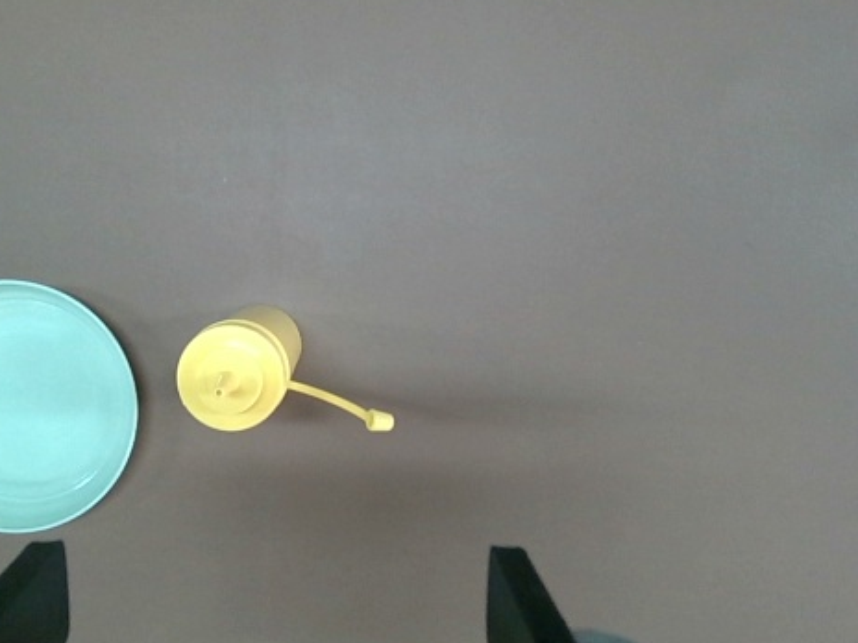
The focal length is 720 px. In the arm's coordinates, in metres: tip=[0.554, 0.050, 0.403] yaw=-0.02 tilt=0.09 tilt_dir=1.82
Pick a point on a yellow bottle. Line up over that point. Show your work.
Yellow bottle: at (235, 370)
Going straight down, the gripper lands at: (320, 389)
Gap right in the image ~ -0.045 m
Gap up in the image ~ 0.015 m
Image right, in the arm's axes = (cos(yaw), sin(yaw)) = (cos(-0.02), sin(-0.02)) = (1.000, -0.020)
Image up, in the arm's axes = (-sin(yaw), cos(yaw)) = (0.020, 1.000)
Move = gap right * image right + gap up * image up = -0.045 * (1.000, -0.020) + 0.015 * (0.020, 1.000) = (-0.045, 0.016) m
New position = tip + move = (0.554, 0.050) + (-0.045, 0.016) = (0.509, 0.066) m
Length of the move = sqrt((-0.045)**2 + 0.016**2) = 0.048 m
Lined up to begin with (within 0.02 m)? 0.048 >= 0.02, so no
